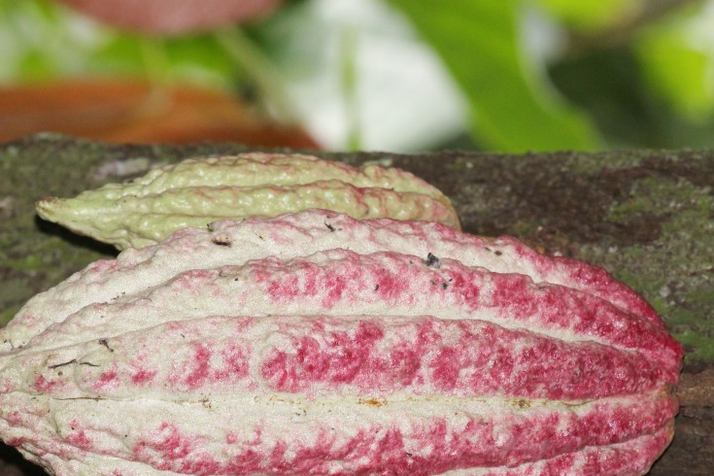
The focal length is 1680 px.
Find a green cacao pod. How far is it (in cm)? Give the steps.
Pixel: (241, 195)
Endpoints: (38, 209), (433, 187)
Apparent span = √((433 - 38)² + (209 - 187)²) = 396 px
True span ≈ 8.5 cm
Distance = focal length × true span / apparent span = 1680 × 8.5 / 396 = 36.1 cm
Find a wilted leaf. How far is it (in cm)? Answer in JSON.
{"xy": [64, 117], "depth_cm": 58.5}
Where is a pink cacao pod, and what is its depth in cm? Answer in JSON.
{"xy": [325, 385], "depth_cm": 33.7}
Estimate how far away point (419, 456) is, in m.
0.340
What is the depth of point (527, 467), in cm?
35.3
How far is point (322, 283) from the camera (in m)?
0.340
